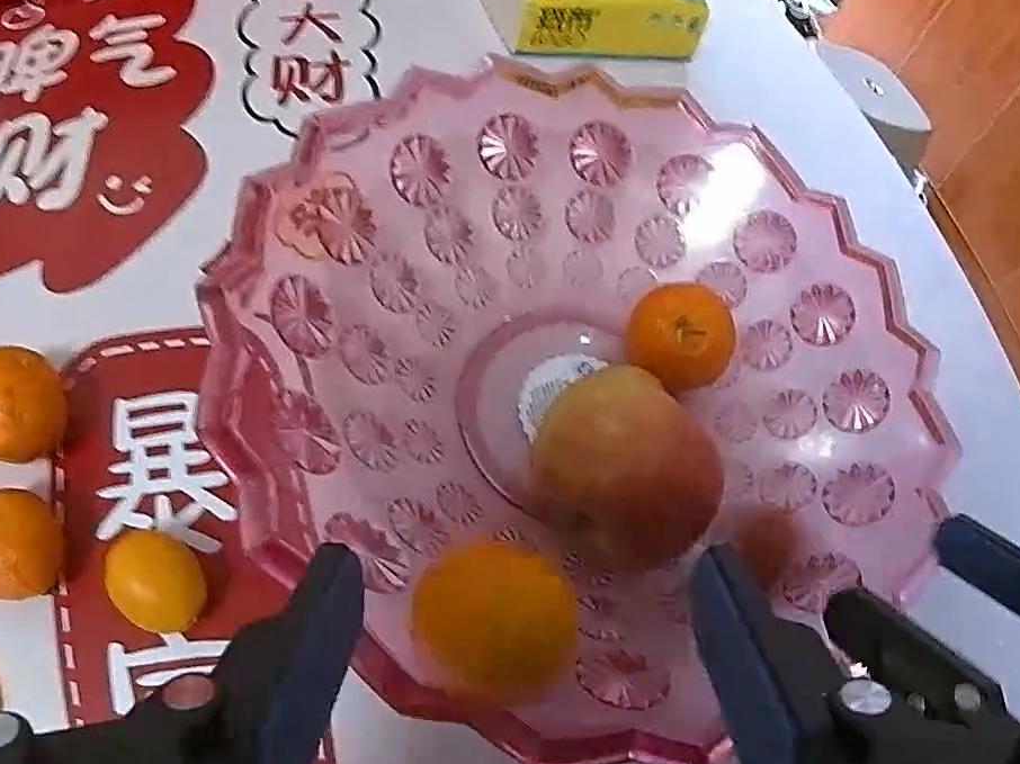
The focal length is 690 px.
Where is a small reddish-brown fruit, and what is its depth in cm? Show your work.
Pixel: (625, 467)
Edges: (559, 526), (690, 415)
Apparent size = sqrt((690 - 559)**2 + (526 - 415)**2) = 172 px
Physical size ~ 5.5 cm
Depth = focal length * physical size / apparent size = 690 * 5.5 / 172 = 22.1 cm
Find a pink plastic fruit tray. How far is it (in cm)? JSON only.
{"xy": [450, 233], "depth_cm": 28.1}
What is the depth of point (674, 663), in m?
0.20
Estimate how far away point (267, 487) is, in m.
0.17
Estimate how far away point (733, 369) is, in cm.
29.2
